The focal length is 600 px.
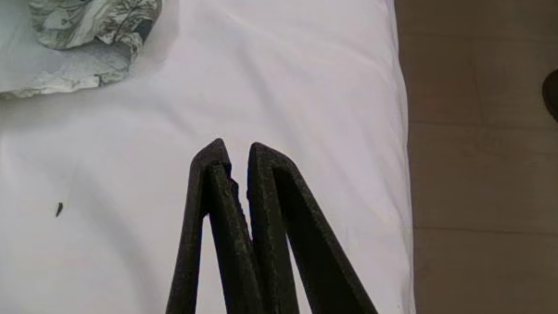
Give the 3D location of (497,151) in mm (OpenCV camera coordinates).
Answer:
(375, -9, 1092)

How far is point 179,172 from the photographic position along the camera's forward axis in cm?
31.0

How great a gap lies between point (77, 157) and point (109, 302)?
0.083 m

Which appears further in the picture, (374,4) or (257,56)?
(374,4)

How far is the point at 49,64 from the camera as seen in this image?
32.4 cm

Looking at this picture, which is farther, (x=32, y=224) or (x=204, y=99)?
(x=204, y=99)

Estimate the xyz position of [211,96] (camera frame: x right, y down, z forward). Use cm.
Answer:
(-4.0, -3.4, 33.9)

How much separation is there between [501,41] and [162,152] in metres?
1.063

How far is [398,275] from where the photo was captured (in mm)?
329

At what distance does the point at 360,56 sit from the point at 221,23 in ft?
0.299

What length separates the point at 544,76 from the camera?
1195mm

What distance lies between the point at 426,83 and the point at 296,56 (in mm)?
837

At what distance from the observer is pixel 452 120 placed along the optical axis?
1.116 m

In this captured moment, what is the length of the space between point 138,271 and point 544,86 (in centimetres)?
107.3

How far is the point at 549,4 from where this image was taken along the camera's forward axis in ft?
4.262

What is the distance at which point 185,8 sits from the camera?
0.371 meters

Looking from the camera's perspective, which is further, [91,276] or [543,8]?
[543,8]

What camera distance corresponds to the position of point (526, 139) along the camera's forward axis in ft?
3.652

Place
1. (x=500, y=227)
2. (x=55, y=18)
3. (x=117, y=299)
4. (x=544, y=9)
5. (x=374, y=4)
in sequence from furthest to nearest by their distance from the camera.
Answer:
(x=544, y=9) → (x=500, y=227) → (x=374, y=4) → (x=55, y=18) → (x=117, y=299)

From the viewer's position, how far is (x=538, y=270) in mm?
985

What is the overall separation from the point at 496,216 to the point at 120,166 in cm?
84.7

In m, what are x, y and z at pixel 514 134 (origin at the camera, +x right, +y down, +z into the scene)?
(0.412, -0.038, 1.115)

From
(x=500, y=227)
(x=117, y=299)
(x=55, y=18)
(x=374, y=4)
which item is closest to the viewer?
(x=117, y=299)
